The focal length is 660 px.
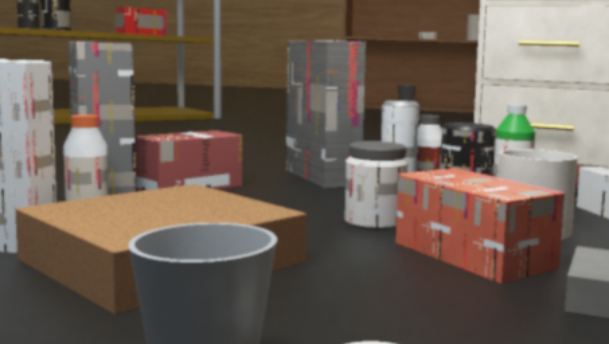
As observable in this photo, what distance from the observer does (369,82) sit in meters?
2.783

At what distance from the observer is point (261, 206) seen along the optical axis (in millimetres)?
658

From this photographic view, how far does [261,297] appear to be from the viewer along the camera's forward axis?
1.283 ft

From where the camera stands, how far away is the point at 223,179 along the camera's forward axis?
98.5cm

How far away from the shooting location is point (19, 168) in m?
0.656

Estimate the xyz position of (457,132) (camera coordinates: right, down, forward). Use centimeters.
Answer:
(20.1, -5.2, 85.1)

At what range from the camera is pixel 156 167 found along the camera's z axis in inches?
36.13

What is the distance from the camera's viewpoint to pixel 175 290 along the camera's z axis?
367 millimetres

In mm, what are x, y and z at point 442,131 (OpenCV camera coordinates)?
(187, -55, 876)

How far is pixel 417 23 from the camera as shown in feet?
8.853

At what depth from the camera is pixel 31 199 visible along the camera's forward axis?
2.161 ft

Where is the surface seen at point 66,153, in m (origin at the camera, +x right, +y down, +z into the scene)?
(-0.277, -0.022, 0.824)
